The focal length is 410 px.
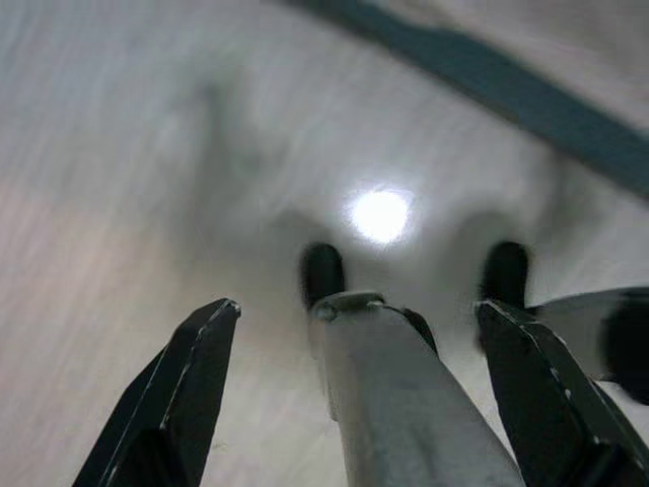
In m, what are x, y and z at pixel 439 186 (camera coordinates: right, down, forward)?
(0.165, -0.083, 0.616)

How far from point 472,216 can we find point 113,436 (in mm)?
615

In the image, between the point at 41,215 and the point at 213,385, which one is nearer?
the point at 213,385

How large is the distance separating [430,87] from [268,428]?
57.9cm

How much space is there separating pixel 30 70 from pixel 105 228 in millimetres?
250

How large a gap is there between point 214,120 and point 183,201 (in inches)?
5.06

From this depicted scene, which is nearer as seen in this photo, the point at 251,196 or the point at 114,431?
the point at 114,431

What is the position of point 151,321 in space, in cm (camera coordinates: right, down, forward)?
(-27.4, 12.2, 64.3)

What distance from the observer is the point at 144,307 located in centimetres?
64.0

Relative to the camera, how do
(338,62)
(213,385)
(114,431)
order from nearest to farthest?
1. (114,431)
2. (213,385)
3. (338,62)

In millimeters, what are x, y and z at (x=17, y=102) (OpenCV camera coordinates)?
(-459, -206, 613)

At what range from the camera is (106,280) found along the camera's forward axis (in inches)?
25.11

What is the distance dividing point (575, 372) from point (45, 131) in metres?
0.736

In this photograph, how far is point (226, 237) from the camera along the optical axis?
629 millimetres

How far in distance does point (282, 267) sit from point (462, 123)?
13.33 inches

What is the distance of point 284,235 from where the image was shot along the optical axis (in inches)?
24.81

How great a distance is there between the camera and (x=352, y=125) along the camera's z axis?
603 mm

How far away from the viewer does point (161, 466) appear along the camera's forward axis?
70 mm

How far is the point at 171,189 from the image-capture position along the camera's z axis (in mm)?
620

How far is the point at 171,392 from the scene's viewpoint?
2.87 inches

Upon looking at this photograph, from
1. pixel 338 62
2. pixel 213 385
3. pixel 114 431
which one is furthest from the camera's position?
pixel 338 62

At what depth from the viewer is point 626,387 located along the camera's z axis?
0.370m

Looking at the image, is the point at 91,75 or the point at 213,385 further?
the point at 91,75
